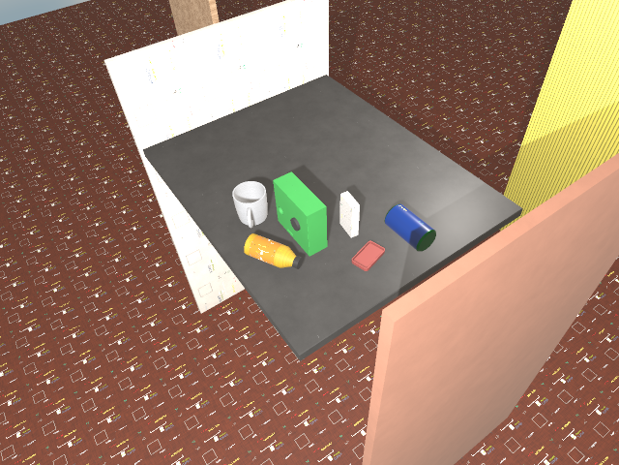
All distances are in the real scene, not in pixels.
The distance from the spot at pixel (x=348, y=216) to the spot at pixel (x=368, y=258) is 11.3 centimetres.
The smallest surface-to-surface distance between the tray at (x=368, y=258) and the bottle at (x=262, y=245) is 12.0 centimetres.
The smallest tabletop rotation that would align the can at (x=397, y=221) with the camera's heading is 34 degrees.
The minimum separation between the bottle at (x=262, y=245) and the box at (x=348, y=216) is 14.9 centimetres.
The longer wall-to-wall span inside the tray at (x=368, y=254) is 7.7 centimetres.
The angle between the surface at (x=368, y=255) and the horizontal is 1 degree.
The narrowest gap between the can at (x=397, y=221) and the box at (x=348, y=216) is 6.9 centimetres.
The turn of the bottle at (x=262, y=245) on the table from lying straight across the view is 28 degrees.
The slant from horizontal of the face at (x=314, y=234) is 90 degrees.
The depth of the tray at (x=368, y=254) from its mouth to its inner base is 0.8 centimetres.
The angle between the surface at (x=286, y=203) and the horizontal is 90 degrees.
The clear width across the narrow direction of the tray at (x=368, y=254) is 4.4 centimetres.
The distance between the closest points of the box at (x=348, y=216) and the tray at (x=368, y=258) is 3.9 centimetres.
